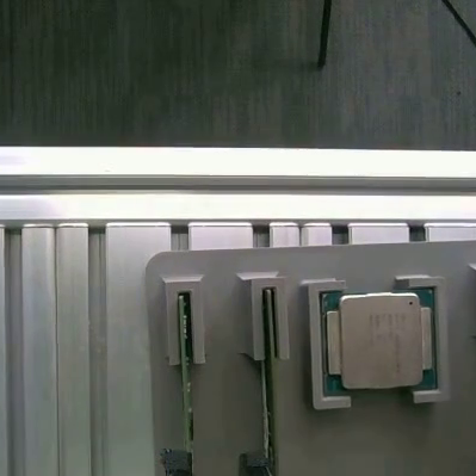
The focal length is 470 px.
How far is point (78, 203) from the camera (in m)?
0.226
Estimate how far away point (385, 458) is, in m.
0.227
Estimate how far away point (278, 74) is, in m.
1.089
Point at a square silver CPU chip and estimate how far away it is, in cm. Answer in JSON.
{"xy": [379, 325], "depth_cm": 21.2}
